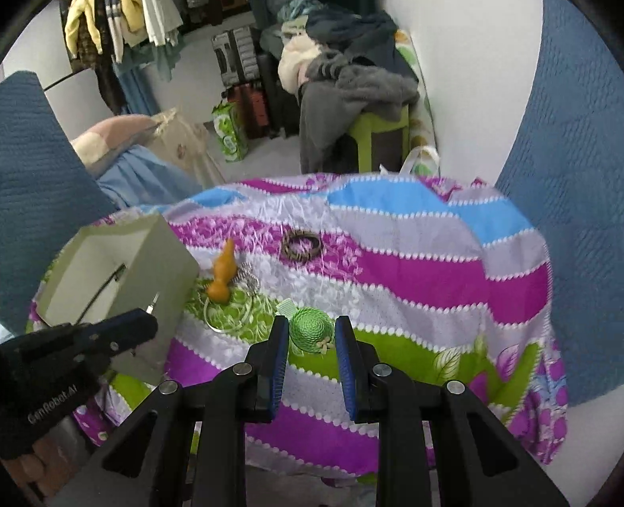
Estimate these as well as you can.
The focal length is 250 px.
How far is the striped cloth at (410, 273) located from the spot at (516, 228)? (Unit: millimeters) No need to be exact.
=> 173 millimeters
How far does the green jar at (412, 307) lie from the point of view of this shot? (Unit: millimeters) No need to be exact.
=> not visible
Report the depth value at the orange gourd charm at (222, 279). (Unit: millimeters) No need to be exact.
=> 284 millimeters
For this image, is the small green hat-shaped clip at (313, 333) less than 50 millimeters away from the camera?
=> no
